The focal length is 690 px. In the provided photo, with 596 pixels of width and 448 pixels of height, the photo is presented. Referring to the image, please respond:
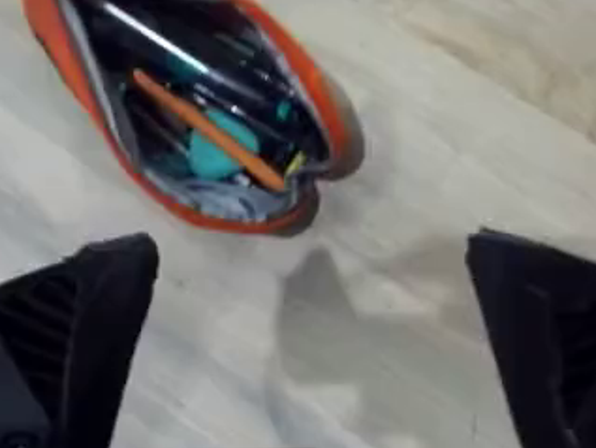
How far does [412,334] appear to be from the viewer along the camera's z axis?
16.51 inches

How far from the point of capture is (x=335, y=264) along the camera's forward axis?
426mm

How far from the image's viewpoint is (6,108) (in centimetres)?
45.7

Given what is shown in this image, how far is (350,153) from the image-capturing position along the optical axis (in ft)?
1.39

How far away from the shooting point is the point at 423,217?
419 mm

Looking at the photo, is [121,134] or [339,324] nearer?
[121,134]

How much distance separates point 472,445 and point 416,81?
222mm

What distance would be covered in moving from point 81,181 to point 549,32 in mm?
308

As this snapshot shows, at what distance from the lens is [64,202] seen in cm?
45.1

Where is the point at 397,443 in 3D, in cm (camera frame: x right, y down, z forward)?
(6.0, 13.2, 42.0)

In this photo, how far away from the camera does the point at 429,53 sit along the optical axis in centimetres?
42.0

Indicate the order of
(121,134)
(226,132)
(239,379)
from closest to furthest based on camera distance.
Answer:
(121,134) → (226,132) → (239,379)

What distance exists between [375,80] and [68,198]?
0.696ft

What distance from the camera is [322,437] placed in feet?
1.40

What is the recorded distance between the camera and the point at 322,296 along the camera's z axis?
0.43 meters

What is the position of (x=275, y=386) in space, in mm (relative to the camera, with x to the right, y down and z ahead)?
(-14, 101, 431)

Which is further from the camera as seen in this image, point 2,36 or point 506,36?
point 2,36

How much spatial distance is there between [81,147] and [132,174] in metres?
0.12

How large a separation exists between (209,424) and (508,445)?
0.18 metres

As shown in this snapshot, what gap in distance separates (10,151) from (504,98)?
1.049 feet

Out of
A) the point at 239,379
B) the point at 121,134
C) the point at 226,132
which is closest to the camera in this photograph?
the point at 121,134

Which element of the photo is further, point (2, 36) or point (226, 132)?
point (2, 36)

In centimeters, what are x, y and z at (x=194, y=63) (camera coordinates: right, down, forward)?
(-6.1, -9.5, 40.4)
